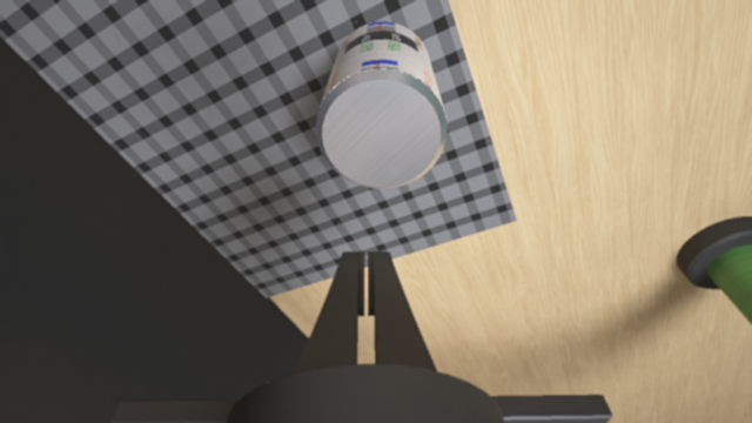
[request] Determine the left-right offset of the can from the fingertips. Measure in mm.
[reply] Right 9 mm
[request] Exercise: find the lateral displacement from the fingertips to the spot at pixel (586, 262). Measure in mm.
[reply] Right 247 mm
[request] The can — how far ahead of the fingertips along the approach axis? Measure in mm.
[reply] 87 mm
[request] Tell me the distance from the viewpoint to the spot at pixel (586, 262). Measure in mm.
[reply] 429 mm
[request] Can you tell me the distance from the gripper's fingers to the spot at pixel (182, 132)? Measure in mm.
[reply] 265 mm
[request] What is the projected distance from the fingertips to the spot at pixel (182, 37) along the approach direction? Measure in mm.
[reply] 203 mm
